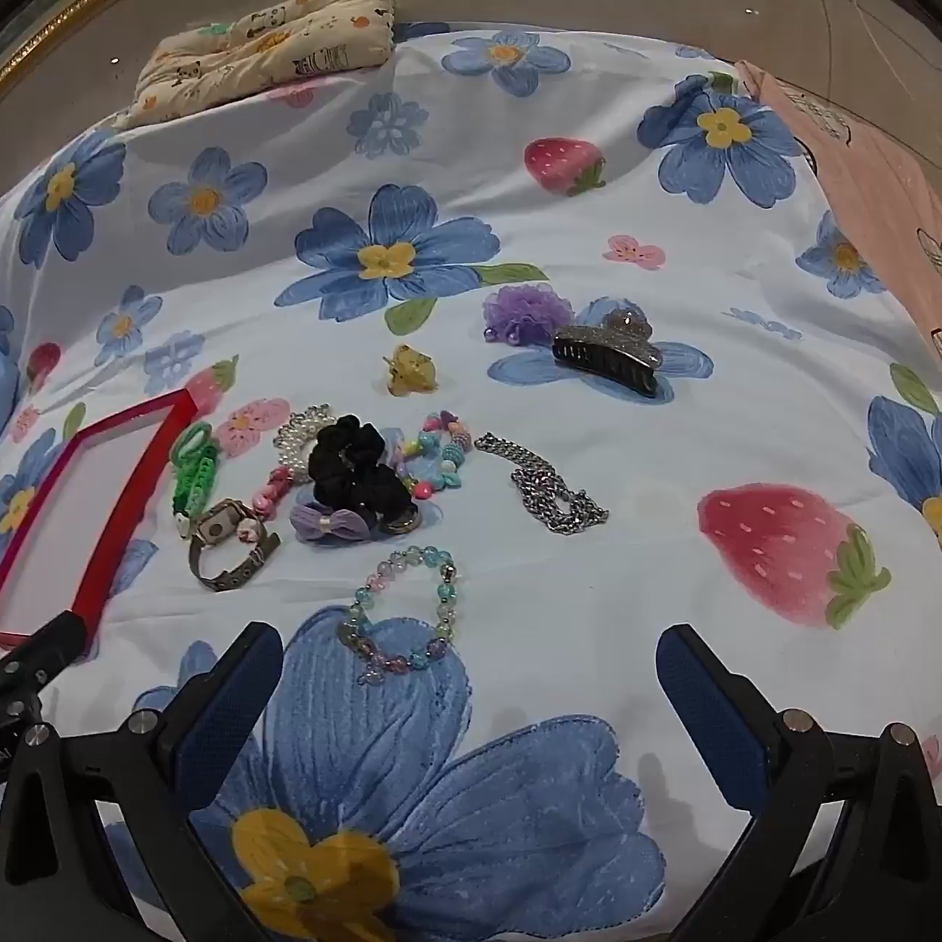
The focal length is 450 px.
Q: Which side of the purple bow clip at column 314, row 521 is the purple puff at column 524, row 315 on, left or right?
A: right
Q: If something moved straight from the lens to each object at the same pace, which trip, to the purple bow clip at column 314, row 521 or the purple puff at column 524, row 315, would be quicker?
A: the purple bow clip
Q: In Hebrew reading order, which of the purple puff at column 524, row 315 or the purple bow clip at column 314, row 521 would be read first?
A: the purple puff
